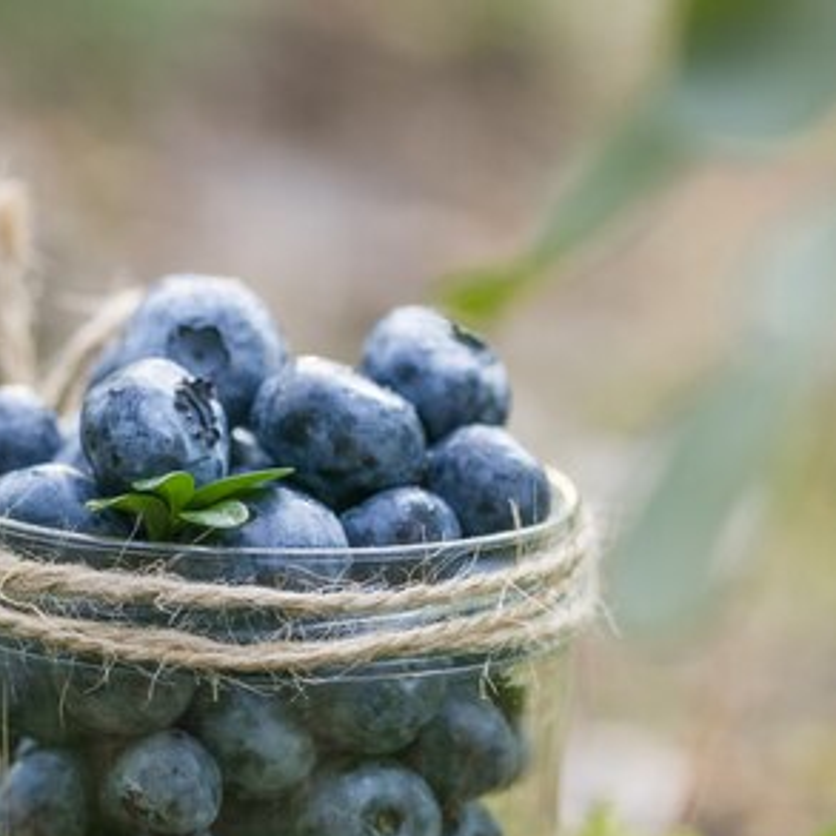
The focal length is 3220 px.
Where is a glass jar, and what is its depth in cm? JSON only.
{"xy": [255, 791], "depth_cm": 33.7}
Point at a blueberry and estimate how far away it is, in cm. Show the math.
Location: (204, 335)
Edge pixels: (132, 318), (283, 358)
Span in pixels = √((283 - 132)² + (358 - 318)²) = 156 px
Real span ≈ 1.7 cm
Distance from the camera = focal length × real span / span in pixels = 3220 × 1.7 / 156 = 35.1 cm
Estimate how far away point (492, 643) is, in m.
0.344
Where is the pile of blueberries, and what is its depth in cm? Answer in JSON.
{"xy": [246, 771], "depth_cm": 33.6}
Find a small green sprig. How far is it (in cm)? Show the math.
Location: (192, 500)
Edge pixels: (87, 506), (292, 475)
Span in pixels = √((292 - 87)² + (506 - 475)²) = 207 px
Real span ≈ 2.1 cm
Distance from the camera = focal length × real span / span in pixels = 3220 × 2.1 / 207 = 32.7 cm
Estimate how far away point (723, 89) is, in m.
0.256
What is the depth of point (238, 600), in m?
0.331
